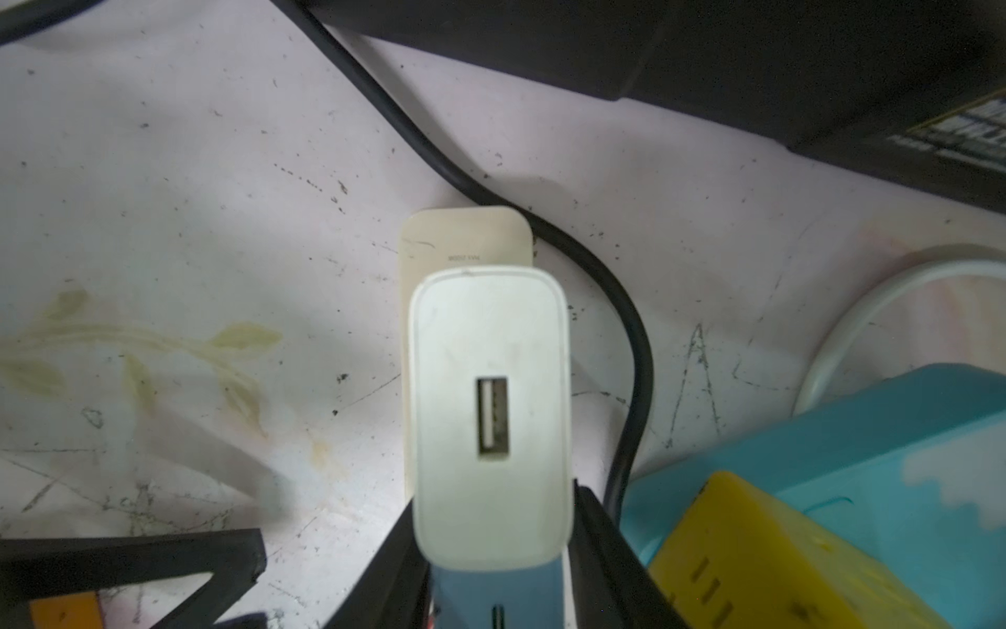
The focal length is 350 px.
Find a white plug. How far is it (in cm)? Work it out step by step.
Position in the image: (487, 315)
Edges: (412, 420), (569, 416)
Size in pixels = √((569 − 412)² + (420 − 416)²) = 157 px
Physical size ≈ 2.5 cm
Depth = focal length × physical size / size in pixels = 350 × 2.5 / 157 = 5.6 cm
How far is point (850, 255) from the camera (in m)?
0.147
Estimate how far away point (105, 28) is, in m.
0.145
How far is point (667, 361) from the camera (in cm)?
14.7
